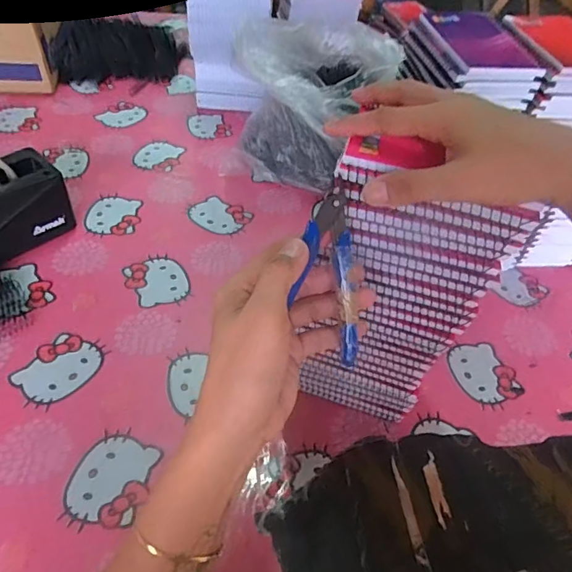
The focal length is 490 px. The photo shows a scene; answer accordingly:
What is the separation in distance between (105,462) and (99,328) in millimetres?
160

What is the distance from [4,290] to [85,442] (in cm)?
23.2

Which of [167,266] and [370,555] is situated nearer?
[370,555]

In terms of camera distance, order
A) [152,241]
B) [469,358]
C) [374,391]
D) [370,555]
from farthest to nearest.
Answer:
[152,241]
[469,358]
[374,391]
[370,555]

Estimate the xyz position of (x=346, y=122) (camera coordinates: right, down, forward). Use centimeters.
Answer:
(4.1, -11.2, 33.3)

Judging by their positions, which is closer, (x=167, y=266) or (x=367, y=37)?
(x=167, y=266)

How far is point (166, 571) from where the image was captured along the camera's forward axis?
264mm

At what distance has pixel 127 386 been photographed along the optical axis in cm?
50.9

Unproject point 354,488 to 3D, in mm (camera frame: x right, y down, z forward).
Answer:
(65, 191, 459)

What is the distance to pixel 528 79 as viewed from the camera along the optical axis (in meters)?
0.463

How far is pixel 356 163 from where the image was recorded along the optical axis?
1.053 ft

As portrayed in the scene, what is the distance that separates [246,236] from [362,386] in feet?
0.959

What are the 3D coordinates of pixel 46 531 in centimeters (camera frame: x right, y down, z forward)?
(-20.3, 20.8, 41.1)

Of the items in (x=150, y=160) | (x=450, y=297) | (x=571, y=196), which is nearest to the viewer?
(x=571, y=196)

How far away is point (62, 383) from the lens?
1.656ft

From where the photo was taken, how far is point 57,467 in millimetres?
448

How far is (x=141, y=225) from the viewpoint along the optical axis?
2.224ft

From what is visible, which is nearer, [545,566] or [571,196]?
[571,196]

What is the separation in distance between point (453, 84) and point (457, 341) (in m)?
0.294

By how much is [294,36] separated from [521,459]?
0.645 meters

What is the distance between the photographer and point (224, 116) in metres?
0.884

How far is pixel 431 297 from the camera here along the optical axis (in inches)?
14.55

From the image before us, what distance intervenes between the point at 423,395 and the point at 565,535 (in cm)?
17.6
